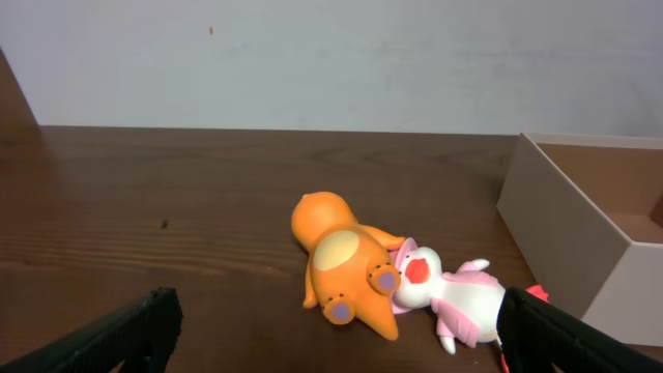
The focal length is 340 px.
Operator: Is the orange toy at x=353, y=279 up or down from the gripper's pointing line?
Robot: In the end effector's frame, the vertical direction toward the orange toy at x=353, y=279 is down.
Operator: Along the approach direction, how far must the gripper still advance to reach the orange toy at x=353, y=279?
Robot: The approach-axis offset between the TCP and the orange toy at x=353, y=279 is 11.9 centimetres.
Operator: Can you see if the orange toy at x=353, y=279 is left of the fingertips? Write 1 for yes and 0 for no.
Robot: 0
